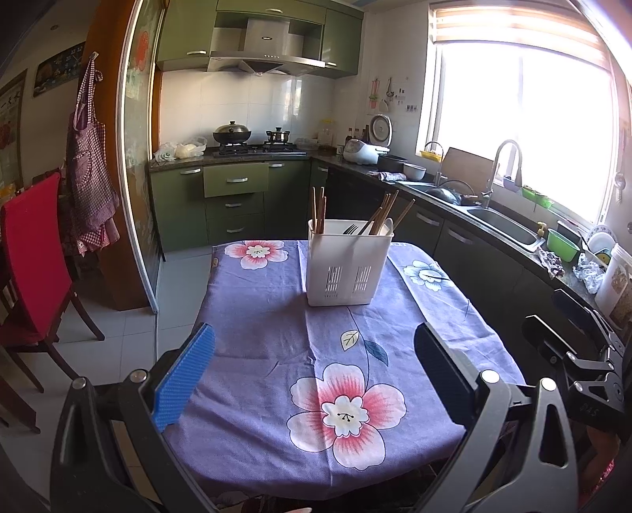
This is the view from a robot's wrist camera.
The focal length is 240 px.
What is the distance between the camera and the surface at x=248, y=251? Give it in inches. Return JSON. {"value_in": 24.5}
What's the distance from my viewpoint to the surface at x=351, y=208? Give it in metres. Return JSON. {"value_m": 1.514}
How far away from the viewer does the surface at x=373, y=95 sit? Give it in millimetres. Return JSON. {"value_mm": 1751}
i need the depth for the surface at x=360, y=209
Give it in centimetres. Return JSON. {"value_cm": 142.5}
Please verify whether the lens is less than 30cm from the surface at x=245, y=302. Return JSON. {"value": false}
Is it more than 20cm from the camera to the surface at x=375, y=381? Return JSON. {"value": true}
